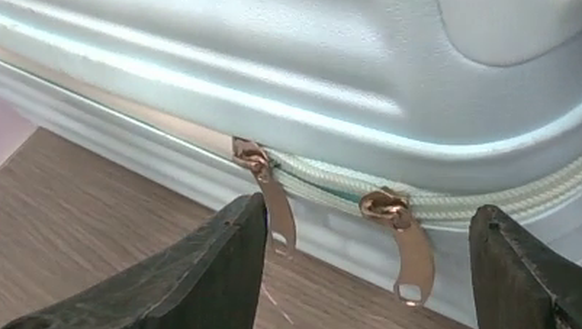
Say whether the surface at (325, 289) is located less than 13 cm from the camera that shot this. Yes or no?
no
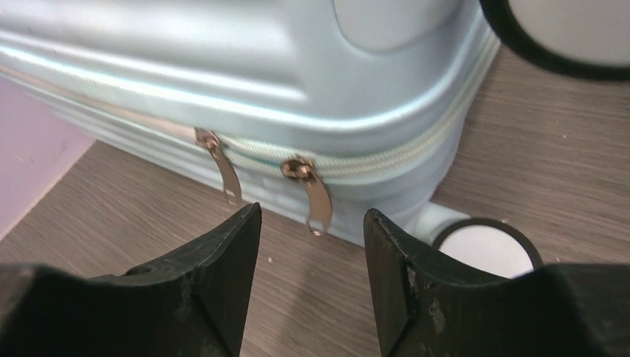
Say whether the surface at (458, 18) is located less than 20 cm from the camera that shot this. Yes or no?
yes
